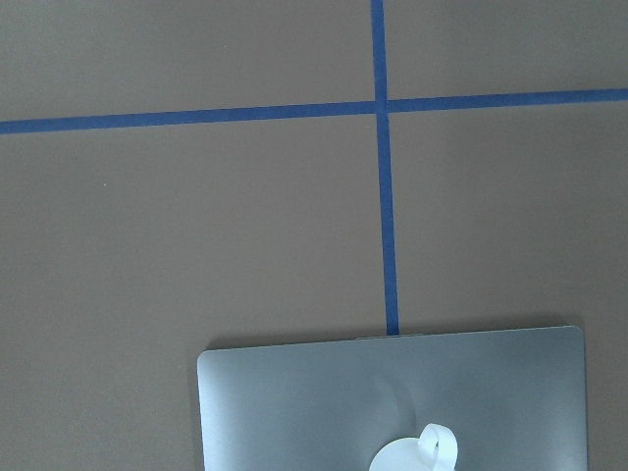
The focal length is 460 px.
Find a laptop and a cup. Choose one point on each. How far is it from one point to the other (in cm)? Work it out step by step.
Laptop: pixel (314, 393), depth ≈ 36.2 cm
Cup: pixel (416, 457), depth ≈ 35.2 cm
Gap across the image ≈ 9.1 cm
Depth gap = 36.2 - 35.2 = 1.0 cm
Distance = √(gap across the image² + depth gap²) = √(9.1² + 1.0²) = 9.2 cm
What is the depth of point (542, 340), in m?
0.361
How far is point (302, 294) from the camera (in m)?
0.368
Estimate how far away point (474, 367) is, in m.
0.361
